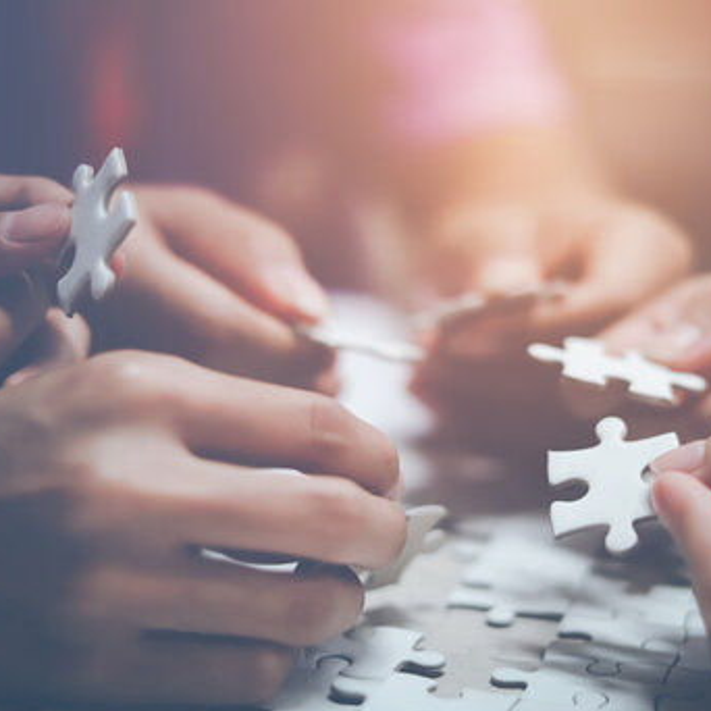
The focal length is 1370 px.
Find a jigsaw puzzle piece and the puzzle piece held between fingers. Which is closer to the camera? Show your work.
Jigsaw puzzle piece: pixel (96, 231), depth ~ 29.0 cm
Puzzle piece held between fingers: pixel (616, 369), depth ~ 33.6 cm
Compare the depths: 29.0 < 33.6
Answer: jigsaw puzzle piece
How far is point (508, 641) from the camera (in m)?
0.318
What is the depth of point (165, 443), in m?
0.282
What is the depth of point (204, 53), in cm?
42.5
